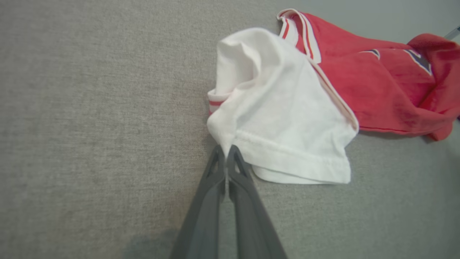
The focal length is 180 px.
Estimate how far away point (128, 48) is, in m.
0.127
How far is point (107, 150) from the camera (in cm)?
9.4
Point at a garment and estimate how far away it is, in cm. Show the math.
Location: (281, 115)
Opposite edges: (271, 181), (293, 47)
Span in pixels = √((293 - 271)² + (181 - 47)²) = 136 px
Real span ≈ 8.8 cm
Depth = focal length · real span / span in pixels = 180 · 8.8 / 136 = 11.6 cm
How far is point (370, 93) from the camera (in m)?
0.164
